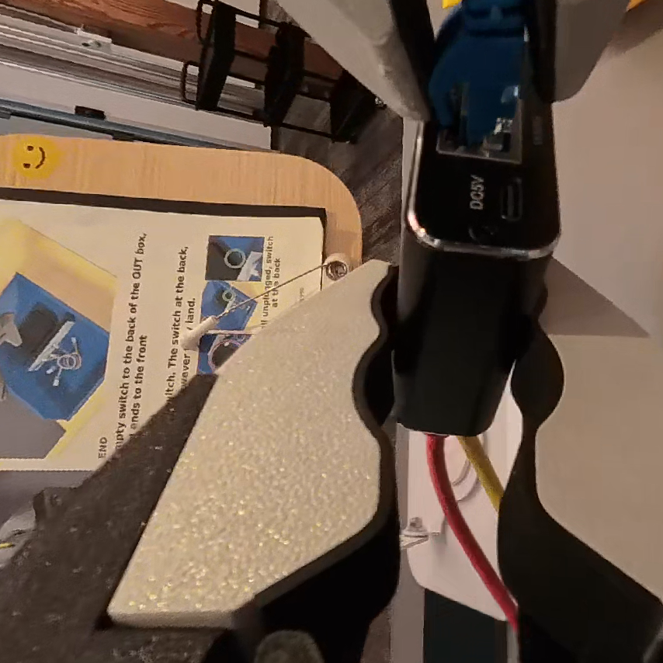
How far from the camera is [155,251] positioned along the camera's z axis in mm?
381

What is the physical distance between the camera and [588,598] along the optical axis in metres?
0.06

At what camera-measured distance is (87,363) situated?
0.37m

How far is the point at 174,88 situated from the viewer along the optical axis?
459.7cm

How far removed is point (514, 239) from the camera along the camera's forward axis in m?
0.08

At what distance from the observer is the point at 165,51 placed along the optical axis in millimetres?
2960

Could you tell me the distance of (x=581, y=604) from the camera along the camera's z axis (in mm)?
65

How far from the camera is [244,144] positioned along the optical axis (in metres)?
4.31

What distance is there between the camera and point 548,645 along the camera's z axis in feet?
1.12
